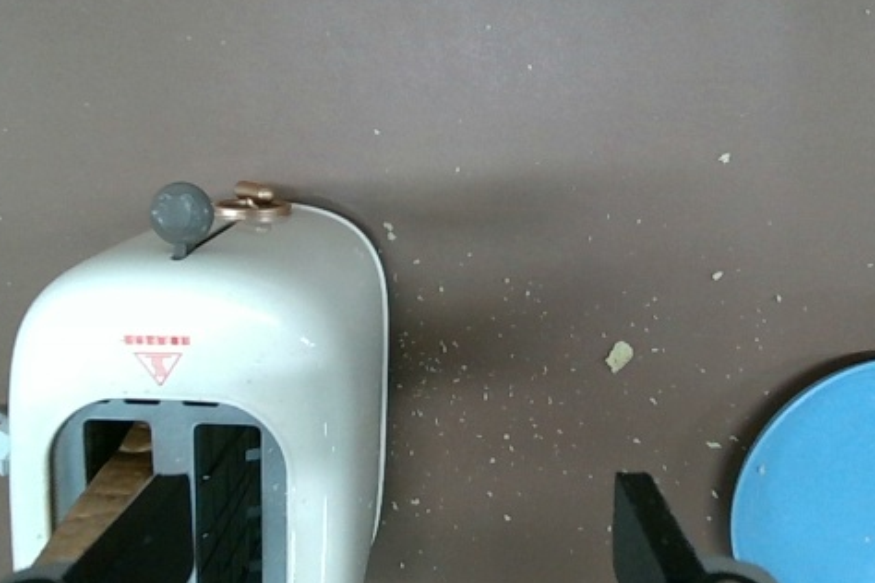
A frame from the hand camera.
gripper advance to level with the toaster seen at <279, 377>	9.6 centimetres
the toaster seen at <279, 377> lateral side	left
